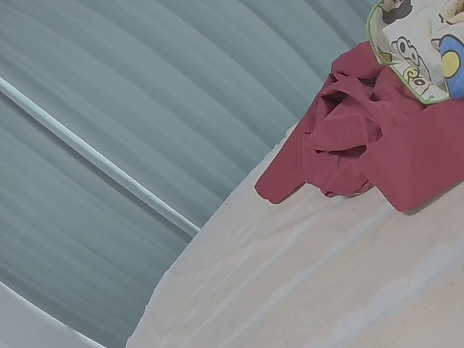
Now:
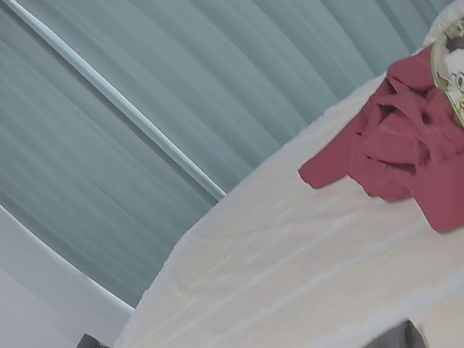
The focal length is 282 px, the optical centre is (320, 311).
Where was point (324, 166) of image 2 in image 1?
[279, 175]
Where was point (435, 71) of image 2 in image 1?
[376, 46]
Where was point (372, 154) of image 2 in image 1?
[321, 147]
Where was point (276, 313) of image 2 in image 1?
[238, 341]
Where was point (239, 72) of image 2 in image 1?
[199, 107]
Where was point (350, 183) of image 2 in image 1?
[309, 189]
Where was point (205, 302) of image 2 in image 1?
[175, 340]
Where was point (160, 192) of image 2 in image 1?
[136, 236]
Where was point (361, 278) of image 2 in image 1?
[322, 284]
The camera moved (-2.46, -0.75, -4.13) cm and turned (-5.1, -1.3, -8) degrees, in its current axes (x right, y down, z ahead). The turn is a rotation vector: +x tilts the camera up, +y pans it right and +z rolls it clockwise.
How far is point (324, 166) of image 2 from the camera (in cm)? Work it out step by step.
Match in image 1: (279, 175)
Lens distortion: too large to triangulate
Estimated depth ≈ 39.2 cm
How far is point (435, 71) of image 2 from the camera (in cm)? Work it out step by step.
Match in image 1: (376, 46)
Lens distortion: too large to triangulate
Estimated depth ≈ 20.0 cm
